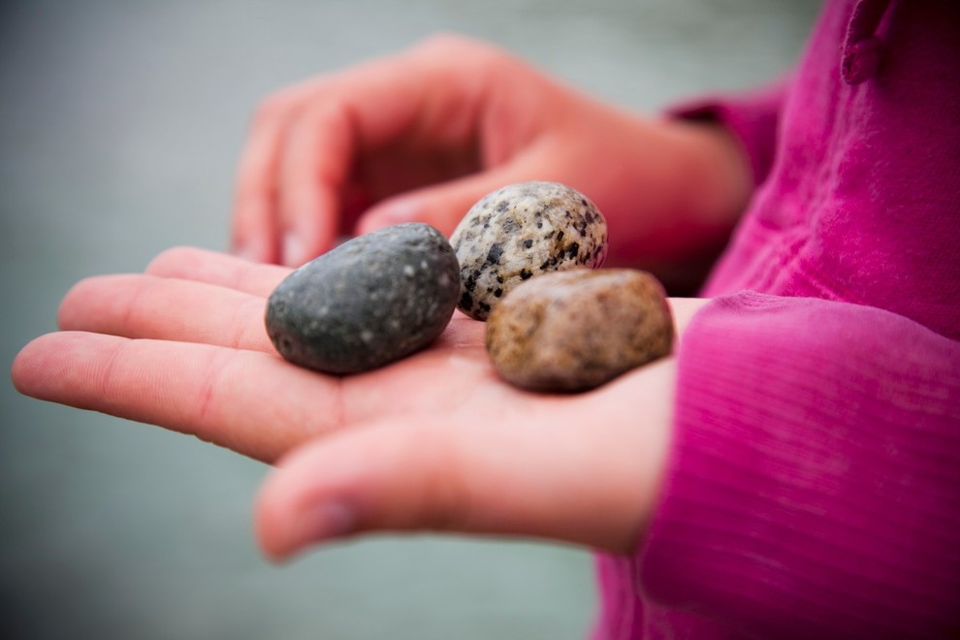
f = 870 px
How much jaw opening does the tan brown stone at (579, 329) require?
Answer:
Maybe 2.3 cm.
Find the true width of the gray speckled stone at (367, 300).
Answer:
roughly 2.6 cm
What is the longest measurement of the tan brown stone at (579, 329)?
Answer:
Around 3.6 cm, longest side.
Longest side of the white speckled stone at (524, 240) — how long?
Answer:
3.5 cm or so.
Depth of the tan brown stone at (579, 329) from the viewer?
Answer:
The camera is 16.8 cm from the tan brown stone at (579, 329).
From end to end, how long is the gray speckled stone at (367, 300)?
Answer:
It's about 4.2 cm long.
